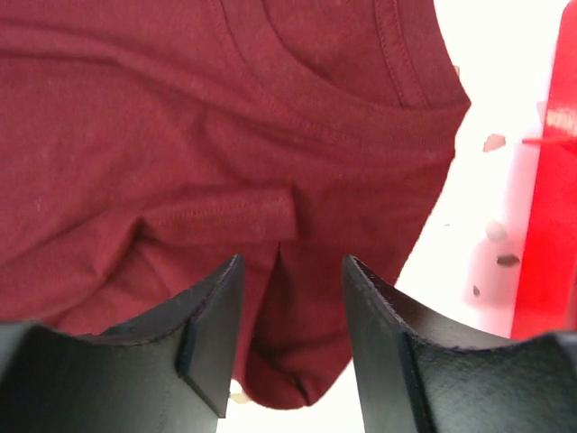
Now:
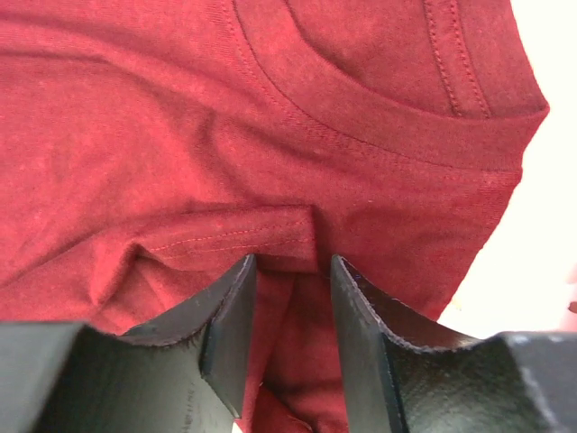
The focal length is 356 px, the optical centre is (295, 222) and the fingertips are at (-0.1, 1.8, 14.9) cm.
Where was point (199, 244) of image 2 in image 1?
[196, 219]
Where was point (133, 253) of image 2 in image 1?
[133, 232]
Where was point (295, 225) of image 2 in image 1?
[278, 200]
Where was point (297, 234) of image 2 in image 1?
[281, 208]
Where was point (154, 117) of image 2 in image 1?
[155, 112]
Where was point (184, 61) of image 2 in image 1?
[183, 65]
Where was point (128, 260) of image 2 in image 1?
[129, 238]
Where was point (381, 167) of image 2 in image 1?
[348, 149]
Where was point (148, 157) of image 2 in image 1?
[148, 147]
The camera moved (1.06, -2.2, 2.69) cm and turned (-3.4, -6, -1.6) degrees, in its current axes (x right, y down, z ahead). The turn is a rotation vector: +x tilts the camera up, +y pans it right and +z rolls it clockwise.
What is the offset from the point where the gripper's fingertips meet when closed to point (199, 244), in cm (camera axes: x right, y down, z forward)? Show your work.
Match in image 1: (196, 219)
Lens distortion: small
Corrected for the turn = (196, 219) rotated by (3.4, 6, 1.6) degrees = (235, 196)
Parallax in y = 196 − 244 = -48 px
Pixels from centre = 196 − 222 = -26 px
Depth = (focal length × move down − pixels from centre × move ahead) / parallax = (356 × (-2.2) − (-26) × 2.69) / (-48) = (-783.2 − (-69.94)) / (-48) = -713.26 / (-48) = 14.9 cm
Right of the camera = (x − centre x) × depth / focal length = (199 − 295) × 14.9 / 356 = -4.0 cm
Down from the camera = (y − centre y) × depth / focal length = (244 − 222) × 14.9 / 356 = 0.9 cm
Offset = (right, down, depth) − fingertips = (-4.0, 0.9, 14.9) − (-0.1, 1.8, 14.9) = (-3.9, -0.9, 0.0) cm
Between the fingers? maybe
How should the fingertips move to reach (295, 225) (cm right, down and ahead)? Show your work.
Match in image 1: (278, 200)
Lens distortion: small
Corrected for the turn = (278, 200) rotated by (3.4, 6, 1.6) degrees = (316, 179)
Parallax in y = 179 − 225 = -46 px
Pixels from centre = 179 − 222 = -43 px
Depth = (focal length × move down − pixels from centre × move ahead) / parallax = (356 × (-2.2) − (-43) × 2.69) / (-46) = (-783.2 − (-115.67)) / (-46) = -667.53 / (-46) = 14.5 cm
Right of the camera = (x − centre x) × depth / focal length = (295 − 295) × 14.5 / 356 = 0.0 cm
Down from the camera = (y − centre y) × depth / focal length = (225 − 222) × 14.5 / 356 = 0.1 cm
Offset = (right, down, depth) − fingertips = (0.0, 0.1, 14.5) − (-0.1, 1.8, 14.9) = (0.1, -1.7, -0.4) cm
Between the fingers? maybe
